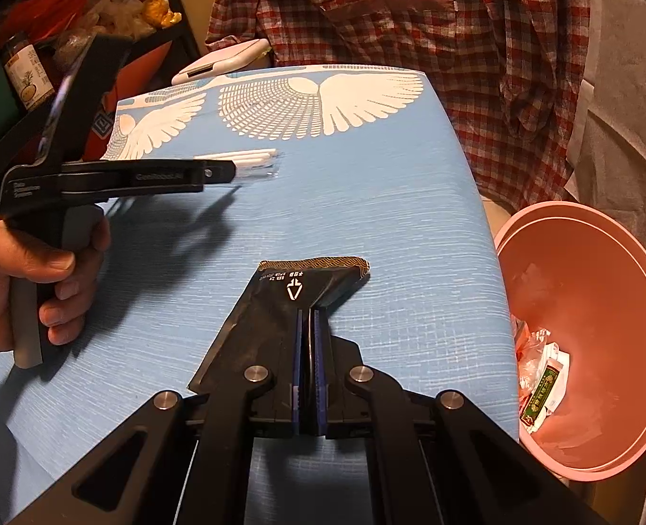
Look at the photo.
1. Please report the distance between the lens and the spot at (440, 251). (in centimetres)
Approx. 14.7 cm
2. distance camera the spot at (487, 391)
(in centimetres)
Approx. 10.0 cm
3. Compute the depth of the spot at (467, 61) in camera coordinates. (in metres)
Approx. 0.406 m
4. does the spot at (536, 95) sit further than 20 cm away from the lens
Yes
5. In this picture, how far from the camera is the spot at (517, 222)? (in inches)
Approx. 8.4 in
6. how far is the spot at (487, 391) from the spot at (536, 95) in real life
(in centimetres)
Approx. 47.3 cm
